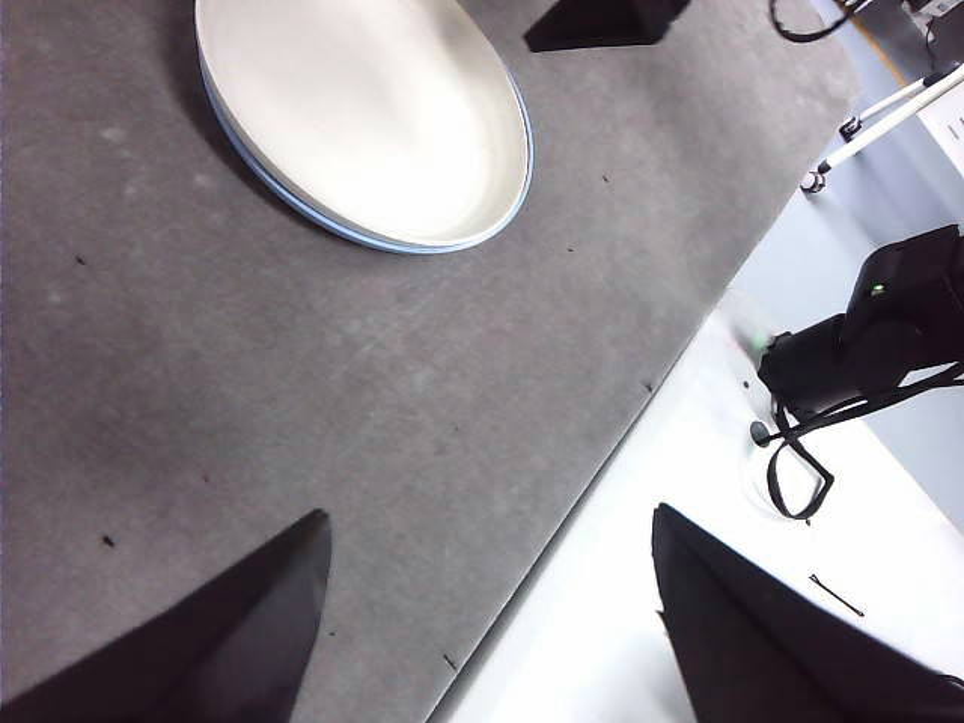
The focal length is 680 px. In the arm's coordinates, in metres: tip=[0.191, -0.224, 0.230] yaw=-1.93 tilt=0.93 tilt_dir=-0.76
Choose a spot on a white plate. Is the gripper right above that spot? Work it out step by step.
White plate: at (377, 112)
Spot straight below the gripper: (268, 637)
Gap right in the picture ≈ 0.018 m
Gap up in the picture ≈ 0.292 m
Picture right, in the arm's axes = (cos(yaw), sin(yaw)) = (cos(-1.93), sin(-1.93)) = (-0.352, -0.936)
Picture up, in the arm's axes = (-sin(yaw), cos(yaw)) = (0.936, -0.352)
Move = gap right * picture right + gap up * picture up = 0.018 * (-0.352, -0.936) + 0.292 * (0.936, -0.352) = (0.267, -0.120) m
New position = tip + move = (0.191, -0.224) + (0.267, -0.120) = (0.458, -0.344) m
Distance to move = sqrt(0.267^2 + (-0.120)^2) = 0.293 m
Lined up (within 0.02 m)? 0.293 >= 0.02, so no
